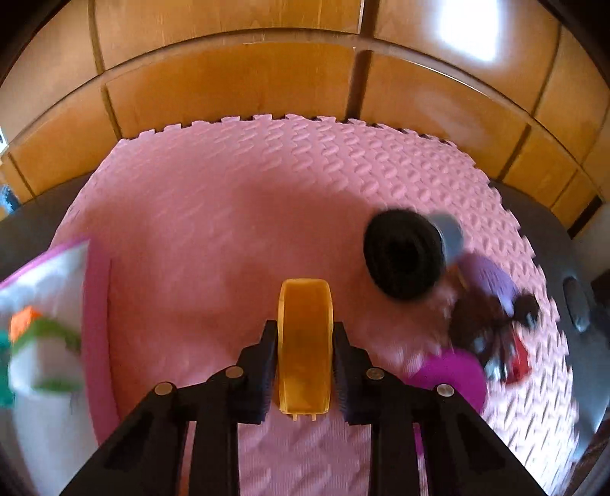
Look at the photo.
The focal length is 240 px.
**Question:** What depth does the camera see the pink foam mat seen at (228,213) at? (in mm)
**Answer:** It's about 175 millimeters away.

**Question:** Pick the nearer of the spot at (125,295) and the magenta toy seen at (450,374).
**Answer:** The magenta toy seen at (450,374) is closer to the camera.

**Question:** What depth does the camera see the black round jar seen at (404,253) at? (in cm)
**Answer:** Estimated at 12.8 centimeters.

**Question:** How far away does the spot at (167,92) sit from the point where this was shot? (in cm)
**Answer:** The depth is 22.3 centimeters.

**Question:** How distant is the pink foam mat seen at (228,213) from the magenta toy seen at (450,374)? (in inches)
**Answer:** They're about 7.2 inches apart.

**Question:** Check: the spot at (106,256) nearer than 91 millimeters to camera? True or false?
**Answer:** false

